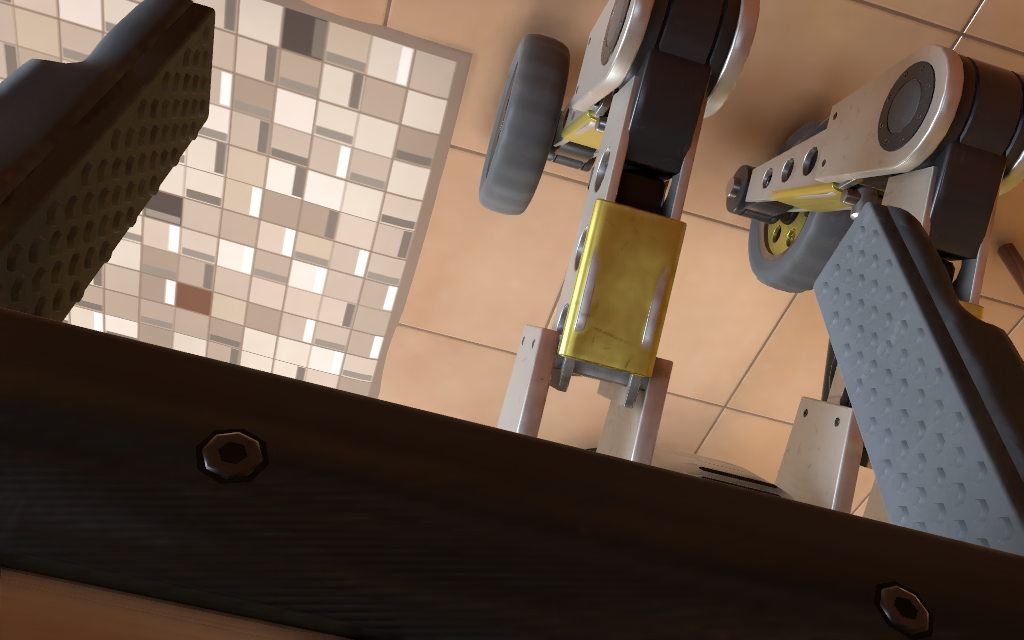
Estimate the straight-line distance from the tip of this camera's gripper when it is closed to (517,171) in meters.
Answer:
0.82

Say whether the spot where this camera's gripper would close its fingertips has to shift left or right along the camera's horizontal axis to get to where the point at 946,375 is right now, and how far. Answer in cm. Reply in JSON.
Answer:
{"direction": "right", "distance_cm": 5.3}

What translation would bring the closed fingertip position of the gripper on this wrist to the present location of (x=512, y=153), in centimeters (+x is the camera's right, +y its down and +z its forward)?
(-0.4, -15.2, 79.6)

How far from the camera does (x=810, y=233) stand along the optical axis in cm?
99.1

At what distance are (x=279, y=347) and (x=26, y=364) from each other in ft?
4.61

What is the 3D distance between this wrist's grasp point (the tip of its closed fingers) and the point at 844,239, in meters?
0.06

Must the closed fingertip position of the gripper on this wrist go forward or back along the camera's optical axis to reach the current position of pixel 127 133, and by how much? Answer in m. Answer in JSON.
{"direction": "back", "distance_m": 0.038}

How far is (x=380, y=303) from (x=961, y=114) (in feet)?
2.94

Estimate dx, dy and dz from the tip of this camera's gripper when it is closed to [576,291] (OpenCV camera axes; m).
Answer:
(0.040, 0.008, 0.463)

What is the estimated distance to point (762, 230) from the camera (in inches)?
44.84

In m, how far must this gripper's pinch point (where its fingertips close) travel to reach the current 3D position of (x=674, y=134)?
0.50

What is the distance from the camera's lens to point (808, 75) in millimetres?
1083

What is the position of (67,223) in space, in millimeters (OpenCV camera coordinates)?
(-51, -11, 101)

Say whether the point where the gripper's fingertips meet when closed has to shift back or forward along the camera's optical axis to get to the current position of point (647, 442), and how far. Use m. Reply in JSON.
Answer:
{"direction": "forward", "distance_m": 0.469}

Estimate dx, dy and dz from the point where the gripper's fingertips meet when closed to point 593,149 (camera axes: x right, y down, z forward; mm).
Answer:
(85, -161, 824)

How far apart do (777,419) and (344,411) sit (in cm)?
147.8

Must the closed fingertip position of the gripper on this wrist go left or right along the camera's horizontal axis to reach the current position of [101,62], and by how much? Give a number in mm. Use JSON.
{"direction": "left", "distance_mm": 59}

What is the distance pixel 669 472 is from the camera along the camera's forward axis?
0.230 ft

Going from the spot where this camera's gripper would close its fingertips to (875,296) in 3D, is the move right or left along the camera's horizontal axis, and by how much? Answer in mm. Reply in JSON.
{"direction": "right", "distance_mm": 53}

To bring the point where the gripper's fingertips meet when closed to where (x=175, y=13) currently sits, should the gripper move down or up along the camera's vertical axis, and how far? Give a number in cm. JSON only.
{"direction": "up", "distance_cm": 1.8}
